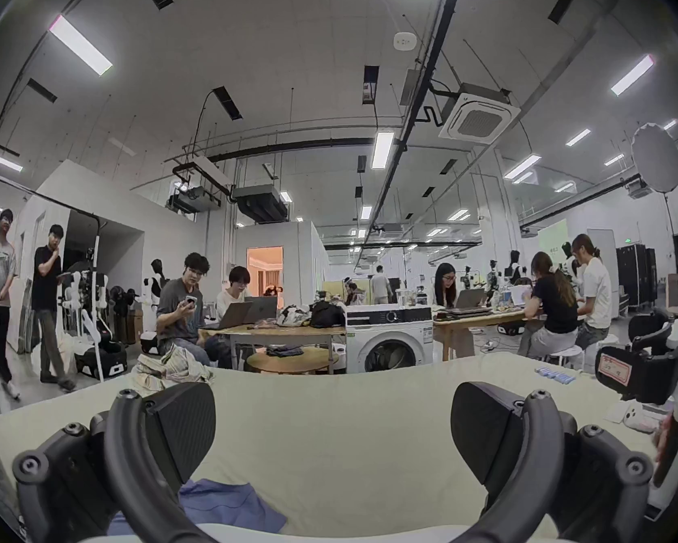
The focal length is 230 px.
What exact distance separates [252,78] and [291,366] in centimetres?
513.6

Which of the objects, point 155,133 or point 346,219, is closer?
point 155,133

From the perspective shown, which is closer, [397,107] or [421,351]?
[421,351]

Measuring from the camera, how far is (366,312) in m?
1.458

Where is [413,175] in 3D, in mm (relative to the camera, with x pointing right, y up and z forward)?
(2778, 3534, 7784)

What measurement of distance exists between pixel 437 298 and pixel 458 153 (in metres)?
6.324

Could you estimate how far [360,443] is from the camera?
0.478m

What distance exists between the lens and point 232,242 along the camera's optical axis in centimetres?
621.2

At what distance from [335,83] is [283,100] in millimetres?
1235

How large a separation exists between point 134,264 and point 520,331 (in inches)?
303.79

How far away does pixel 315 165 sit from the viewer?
7.005 meters

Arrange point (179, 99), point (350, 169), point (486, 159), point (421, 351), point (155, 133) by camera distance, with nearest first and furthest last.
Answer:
point (421, 351) < point (179, 99) < point (155, 133) < point (486, 159) < point (350, 169)

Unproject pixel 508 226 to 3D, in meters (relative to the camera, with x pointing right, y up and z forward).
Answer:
(4.929, 1.321, 5.474)

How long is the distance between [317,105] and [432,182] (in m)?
5.570

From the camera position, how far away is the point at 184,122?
4122mm

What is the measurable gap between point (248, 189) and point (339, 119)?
111.84 inches

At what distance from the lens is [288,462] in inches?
15.38

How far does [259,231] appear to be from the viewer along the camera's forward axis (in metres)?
6.474

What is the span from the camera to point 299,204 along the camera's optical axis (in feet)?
27.929

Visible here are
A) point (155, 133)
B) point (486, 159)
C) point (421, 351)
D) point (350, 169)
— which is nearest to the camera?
point (421, 351)

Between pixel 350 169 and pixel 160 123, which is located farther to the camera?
pixel 350 169

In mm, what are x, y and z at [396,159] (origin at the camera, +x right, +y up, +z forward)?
(1207, 2296, 4329)

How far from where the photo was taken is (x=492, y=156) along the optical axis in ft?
18.584
